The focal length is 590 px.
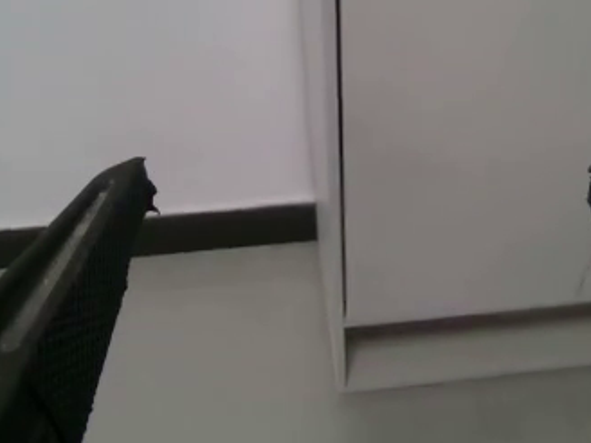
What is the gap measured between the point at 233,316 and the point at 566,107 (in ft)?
1.769

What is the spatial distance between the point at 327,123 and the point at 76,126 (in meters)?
0.444

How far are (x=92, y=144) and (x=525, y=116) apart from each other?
0.565 metres

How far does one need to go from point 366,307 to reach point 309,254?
291mm

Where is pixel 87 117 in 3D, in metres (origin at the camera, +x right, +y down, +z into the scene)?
(-0.272, -0.136, 0.774)

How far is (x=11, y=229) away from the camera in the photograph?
2.867ft

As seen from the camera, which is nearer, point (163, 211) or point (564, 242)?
point (564, 242)

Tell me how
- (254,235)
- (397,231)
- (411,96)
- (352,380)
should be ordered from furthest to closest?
(254,235)
(352,380)
(397,231)
(411,96)

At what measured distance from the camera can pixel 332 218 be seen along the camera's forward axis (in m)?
0.547

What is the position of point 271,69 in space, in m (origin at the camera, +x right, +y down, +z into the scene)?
(-0.032, -0.195, 0.746)

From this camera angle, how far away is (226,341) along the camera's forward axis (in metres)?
0.823

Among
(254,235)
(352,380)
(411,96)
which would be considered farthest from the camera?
(254,235)

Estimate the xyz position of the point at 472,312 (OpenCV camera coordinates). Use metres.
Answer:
(0.199, 0.102, 0.656)

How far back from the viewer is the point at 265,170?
0.849 metres

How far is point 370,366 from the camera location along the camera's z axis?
0.758 m

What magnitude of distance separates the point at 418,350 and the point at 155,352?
0.355 m

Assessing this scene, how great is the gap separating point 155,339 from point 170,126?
294 mm

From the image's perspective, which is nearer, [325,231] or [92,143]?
[325,231]

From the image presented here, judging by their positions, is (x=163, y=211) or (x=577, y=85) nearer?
(x=577, y=85)

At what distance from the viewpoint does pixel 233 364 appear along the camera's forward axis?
0.799 meters

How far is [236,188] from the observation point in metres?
0.865

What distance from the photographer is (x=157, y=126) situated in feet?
2.594

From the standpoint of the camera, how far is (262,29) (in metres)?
0.712
